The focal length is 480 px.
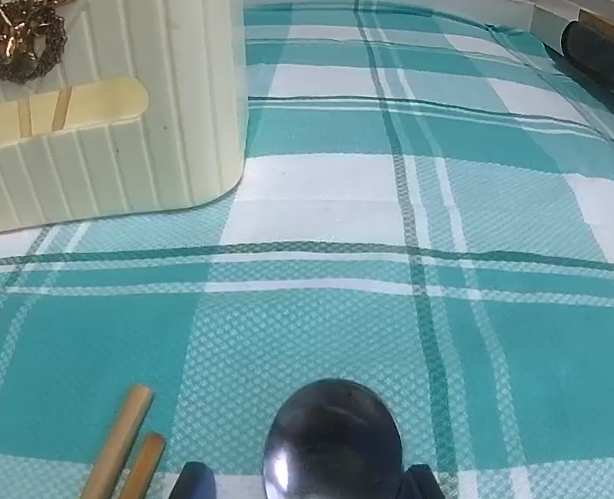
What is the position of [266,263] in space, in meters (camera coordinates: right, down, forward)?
(-0.015, 0.005, 0.181)

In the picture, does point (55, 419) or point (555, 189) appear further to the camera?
point (555, 189)

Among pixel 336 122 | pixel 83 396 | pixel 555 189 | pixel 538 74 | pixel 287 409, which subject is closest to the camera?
pixel 287 409

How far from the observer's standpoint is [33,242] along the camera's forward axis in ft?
0.647

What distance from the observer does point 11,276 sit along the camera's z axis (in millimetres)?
178

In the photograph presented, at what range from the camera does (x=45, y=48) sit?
0.152 m

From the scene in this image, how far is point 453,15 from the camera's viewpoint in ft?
1.849

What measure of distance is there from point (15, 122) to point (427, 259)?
18.2 cm

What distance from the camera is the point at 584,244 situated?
0.197m

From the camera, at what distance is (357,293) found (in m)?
0.168

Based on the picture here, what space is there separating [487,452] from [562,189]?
0.573 ft

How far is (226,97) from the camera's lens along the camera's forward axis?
7.64 inches

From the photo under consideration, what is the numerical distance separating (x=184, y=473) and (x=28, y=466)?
0.054 m

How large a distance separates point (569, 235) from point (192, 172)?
0.175 meters

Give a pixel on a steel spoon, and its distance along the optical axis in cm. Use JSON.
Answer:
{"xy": [330, 463], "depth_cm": 9.8}

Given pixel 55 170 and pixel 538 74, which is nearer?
pixel 55 170

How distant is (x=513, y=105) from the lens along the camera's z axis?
0.333m

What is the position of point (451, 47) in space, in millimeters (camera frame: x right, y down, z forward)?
(150, -223, 461)
